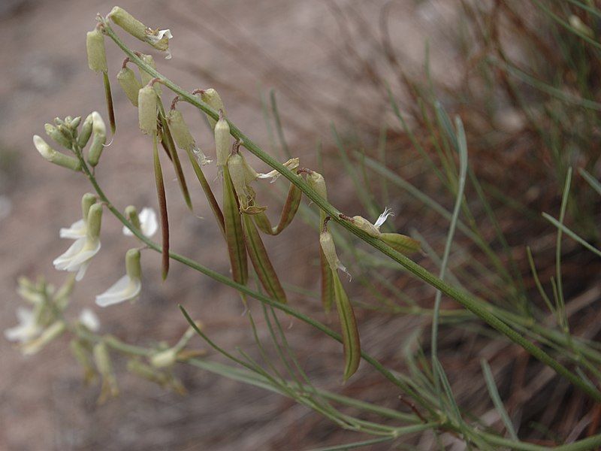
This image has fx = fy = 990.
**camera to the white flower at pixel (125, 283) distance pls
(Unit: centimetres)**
18.7 cm

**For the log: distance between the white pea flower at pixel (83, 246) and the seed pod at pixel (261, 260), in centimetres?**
3.9 cm

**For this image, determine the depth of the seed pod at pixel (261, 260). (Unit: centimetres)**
16.5 cm

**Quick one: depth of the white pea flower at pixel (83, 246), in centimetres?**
18.4 cm

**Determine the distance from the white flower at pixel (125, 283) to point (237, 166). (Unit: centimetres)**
4.6 cm

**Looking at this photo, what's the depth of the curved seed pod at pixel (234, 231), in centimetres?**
16.0 cm

